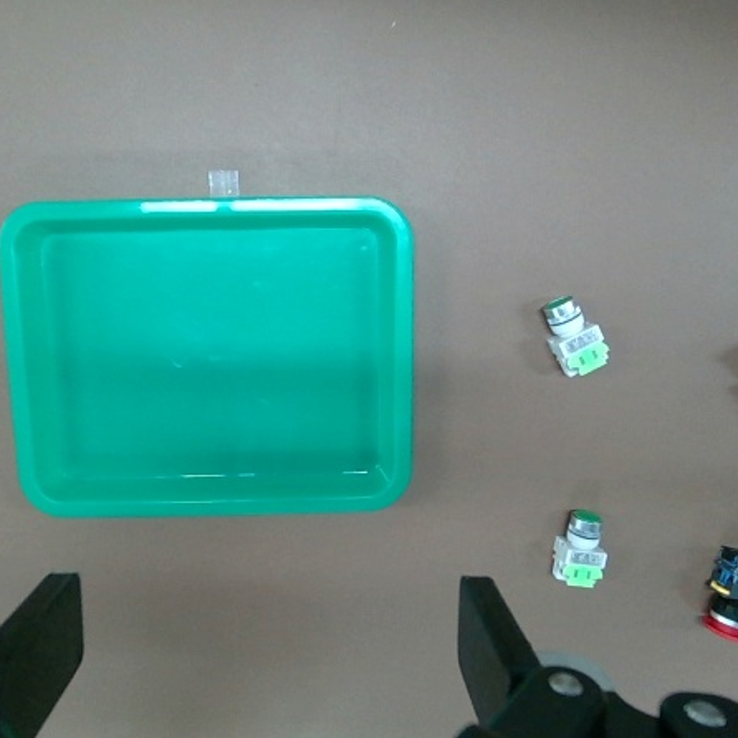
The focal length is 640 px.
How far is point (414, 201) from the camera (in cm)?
53.9
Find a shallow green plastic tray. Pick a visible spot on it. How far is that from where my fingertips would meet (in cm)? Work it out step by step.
Where the fingertips would meet: at (272, 590), depth: about 16.4 cm
Shallow green plastic tray: at (210, 349), depth: about 55.6 cm
Ahead = object depth - fingertip depth = 55.6 - 16.4 = 39.2 cm
Right of the fingertips: about -7.8 cm
Down from the fingertips: about -6.1 cm
Distance = sqrt(ahead^2 + right^2 + down^2) = sqrt(39.2^2 + (-7.8)^2 + (-6.1)^2) = 40.4 cm
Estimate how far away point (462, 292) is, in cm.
55.3
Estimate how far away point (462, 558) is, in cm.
59.2
